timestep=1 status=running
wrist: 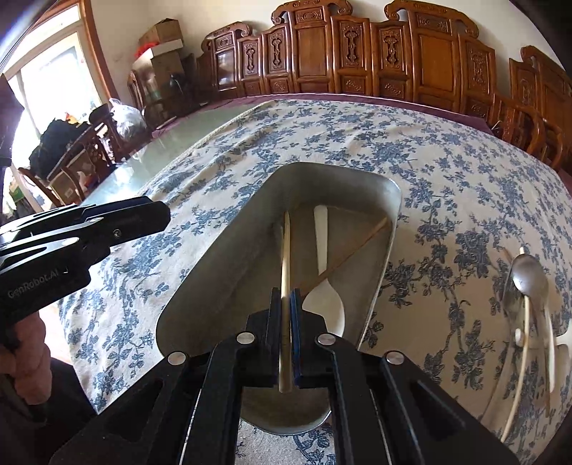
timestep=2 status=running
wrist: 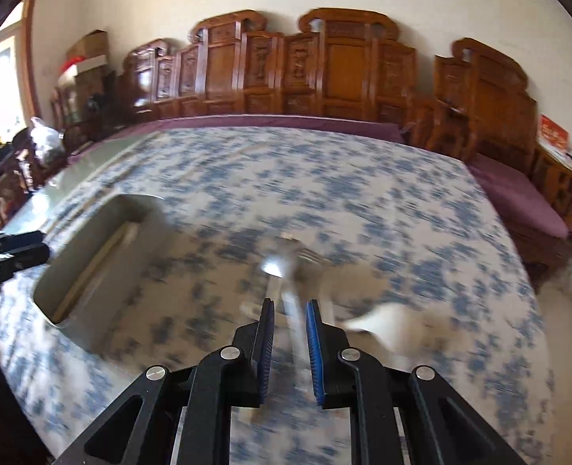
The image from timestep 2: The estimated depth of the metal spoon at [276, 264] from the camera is 238 mm.
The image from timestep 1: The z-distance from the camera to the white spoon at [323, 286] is 173 mm.
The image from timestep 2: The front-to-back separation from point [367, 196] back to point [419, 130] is 391 mm.
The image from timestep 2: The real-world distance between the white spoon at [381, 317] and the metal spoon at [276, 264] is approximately 112 mm.
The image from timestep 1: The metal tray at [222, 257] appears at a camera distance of 171 mm.
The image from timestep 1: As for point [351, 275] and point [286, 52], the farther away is point [286, 52].
